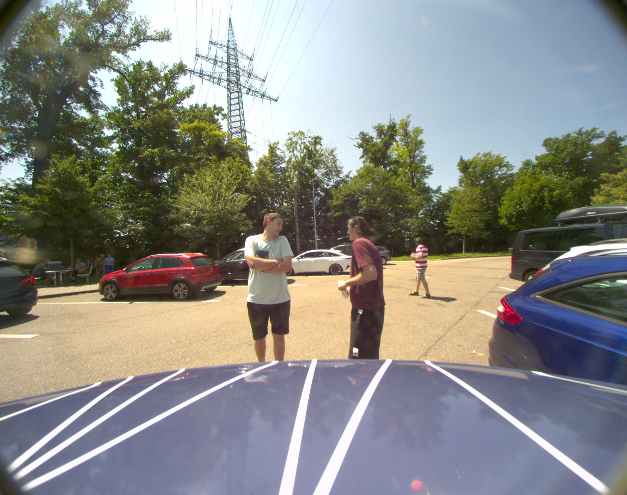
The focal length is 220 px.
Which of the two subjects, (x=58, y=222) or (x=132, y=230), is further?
(x=132, y=230)

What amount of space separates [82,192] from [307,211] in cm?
2130

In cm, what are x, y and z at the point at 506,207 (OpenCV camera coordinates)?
(2362, -522, 2712)

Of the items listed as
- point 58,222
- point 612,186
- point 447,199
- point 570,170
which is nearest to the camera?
point 58,222

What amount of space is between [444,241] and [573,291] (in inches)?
1508

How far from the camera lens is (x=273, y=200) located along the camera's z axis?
25.1 m

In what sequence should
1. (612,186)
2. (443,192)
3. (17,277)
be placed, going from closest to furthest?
(17,277) → (612,186) → (443,192)

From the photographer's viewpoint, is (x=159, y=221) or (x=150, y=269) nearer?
(x=150, y=269)

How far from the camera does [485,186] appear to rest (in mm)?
37782

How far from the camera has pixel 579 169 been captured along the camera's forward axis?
48.4 meters

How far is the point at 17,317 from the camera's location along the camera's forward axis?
5.55 meters

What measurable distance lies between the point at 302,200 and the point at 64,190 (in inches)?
826

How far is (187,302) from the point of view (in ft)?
22.4

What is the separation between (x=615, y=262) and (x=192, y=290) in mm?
8802

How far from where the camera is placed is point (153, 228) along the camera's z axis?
1989 cm

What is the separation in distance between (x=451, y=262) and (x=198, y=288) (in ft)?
63.3

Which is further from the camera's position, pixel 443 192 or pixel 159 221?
pixel 443 192

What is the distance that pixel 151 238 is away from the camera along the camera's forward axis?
1922cm

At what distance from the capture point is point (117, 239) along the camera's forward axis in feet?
62.6

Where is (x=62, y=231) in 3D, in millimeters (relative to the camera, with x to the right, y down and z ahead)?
(-13257, -988, 11551)

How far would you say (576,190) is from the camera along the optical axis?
143ft

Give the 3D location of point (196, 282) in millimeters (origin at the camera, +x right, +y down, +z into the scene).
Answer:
(-3725, 1012, 6916)

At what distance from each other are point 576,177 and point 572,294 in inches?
2722
